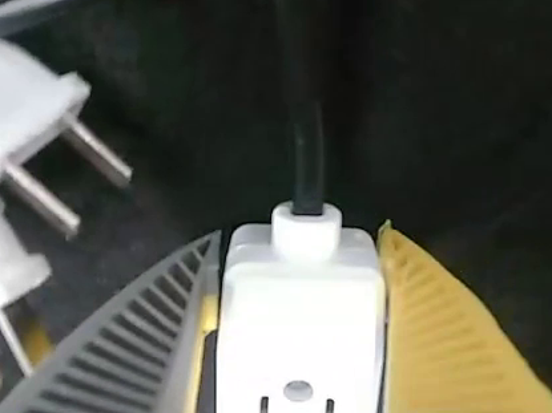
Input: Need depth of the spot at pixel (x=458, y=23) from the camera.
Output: Depth: 3.9in.
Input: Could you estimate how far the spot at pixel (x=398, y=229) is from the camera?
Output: That's 4.8in.
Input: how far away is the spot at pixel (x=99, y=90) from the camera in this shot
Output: The camera is 4.2in from the spot at pixel (x=99, y=90).
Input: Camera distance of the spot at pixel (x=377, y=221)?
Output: 4.8in from the camera.
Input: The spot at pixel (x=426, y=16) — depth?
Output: About 3.9in.
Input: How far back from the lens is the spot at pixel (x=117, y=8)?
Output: Around 3.9in.
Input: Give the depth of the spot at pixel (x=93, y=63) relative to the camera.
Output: Maybe 4.1in.
